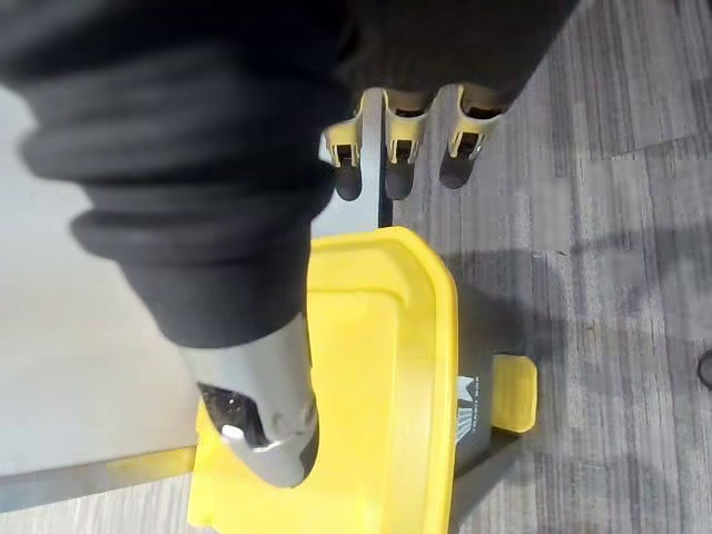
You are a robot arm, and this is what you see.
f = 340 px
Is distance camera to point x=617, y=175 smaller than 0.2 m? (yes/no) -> no
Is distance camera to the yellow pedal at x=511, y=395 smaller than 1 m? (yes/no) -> yes
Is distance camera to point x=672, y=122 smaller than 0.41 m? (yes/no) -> no
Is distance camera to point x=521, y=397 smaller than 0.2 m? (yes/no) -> no
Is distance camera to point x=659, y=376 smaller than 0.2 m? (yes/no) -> no
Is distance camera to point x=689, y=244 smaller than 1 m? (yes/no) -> yes
